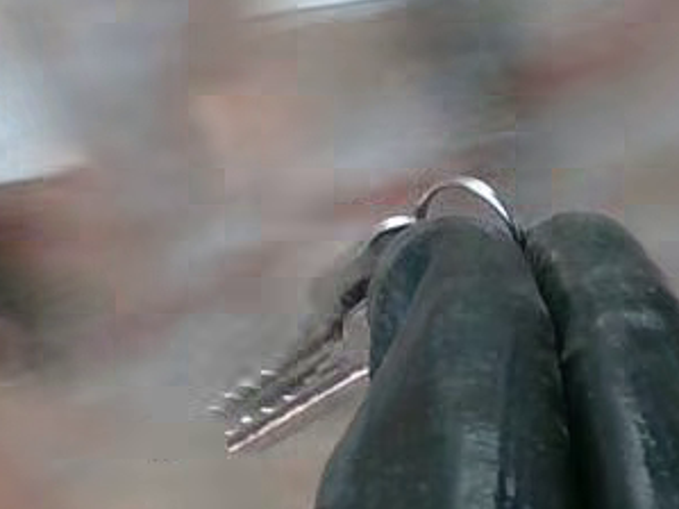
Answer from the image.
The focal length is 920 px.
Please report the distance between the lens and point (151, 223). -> roughly 13.6 inches
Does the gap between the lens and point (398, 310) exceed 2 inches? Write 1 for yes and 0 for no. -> 1
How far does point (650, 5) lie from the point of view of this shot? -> roughly 9.6 inches
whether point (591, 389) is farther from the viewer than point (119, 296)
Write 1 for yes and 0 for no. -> 0
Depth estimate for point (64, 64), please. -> roughly 12.9 inches
